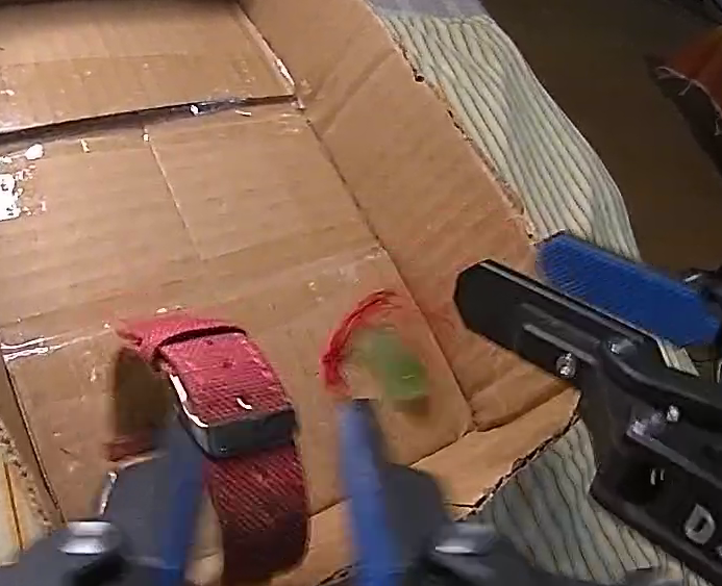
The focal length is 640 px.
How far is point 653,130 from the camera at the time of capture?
1323 millimetres

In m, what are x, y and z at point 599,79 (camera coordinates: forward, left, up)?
(1.309, -0.543, 0.461)

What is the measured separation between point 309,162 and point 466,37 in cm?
17.7

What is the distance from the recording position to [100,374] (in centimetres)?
18.3

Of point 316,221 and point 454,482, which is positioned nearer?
point 454,482

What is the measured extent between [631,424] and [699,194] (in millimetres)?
1415

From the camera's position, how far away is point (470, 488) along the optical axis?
168 mm

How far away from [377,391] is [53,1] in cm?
21.6

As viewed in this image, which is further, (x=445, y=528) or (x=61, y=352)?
(x=61, y=352)

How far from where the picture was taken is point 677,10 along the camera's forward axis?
6.632 ft

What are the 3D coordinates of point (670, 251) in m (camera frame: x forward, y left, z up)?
(1.103, -0.582, 0.069)

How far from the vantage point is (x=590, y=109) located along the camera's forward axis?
1207 mm

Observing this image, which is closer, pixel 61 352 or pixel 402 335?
pixel 61 352

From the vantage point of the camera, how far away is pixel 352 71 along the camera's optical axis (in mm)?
257

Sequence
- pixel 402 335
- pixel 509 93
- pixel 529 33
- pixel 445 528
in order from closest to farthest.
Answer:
pixel 445 528 < pixel 402 335 < pixel 509 93 < pixel 529 33

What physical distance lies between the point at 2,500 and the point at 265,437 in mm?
104

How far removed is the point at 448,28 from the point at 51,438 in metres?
0.331

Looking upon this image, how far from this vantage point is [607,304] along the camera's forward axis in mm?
173

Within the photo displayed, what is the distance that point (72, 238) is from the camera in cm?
19.9

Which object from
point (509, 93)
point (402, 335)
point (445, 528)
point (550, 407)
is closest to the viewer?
point (445, 528)

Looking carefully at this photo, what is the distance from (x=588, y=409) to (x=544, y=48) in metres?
1.294

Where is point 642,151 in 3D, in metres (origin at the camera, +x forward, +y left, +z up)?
(1.235, -0.597, 0.284)

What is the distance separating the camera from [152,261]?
211mm
